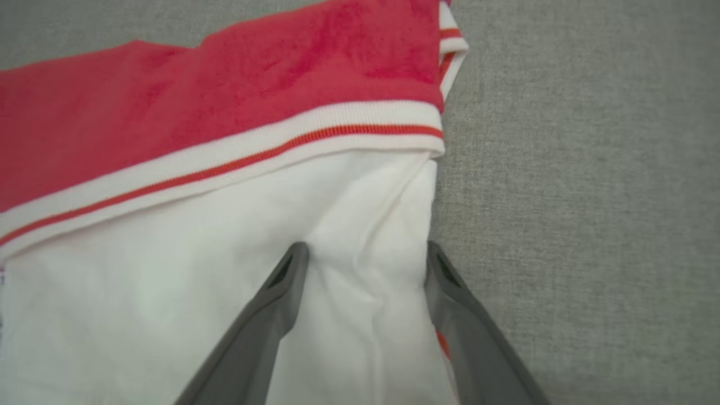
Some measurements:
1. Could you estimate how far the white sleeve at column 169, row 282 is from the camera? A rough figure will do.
10 cm
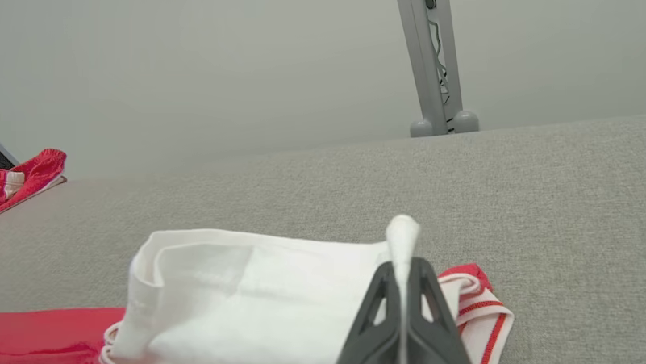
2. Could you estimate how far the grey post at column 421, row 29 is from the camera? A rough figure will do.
59 cm
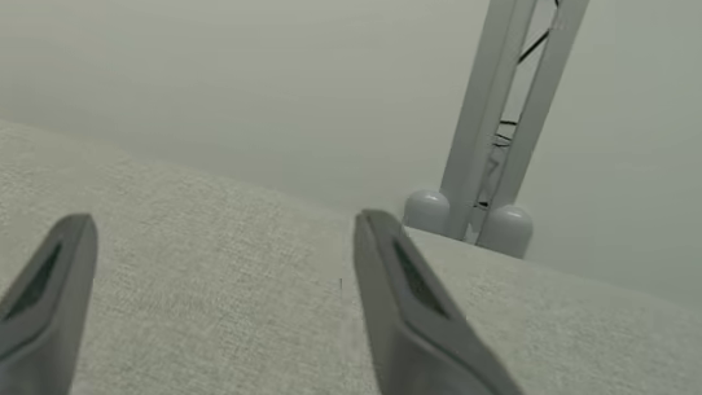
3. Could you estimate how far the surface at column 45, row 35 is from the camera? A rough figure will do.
63 cm
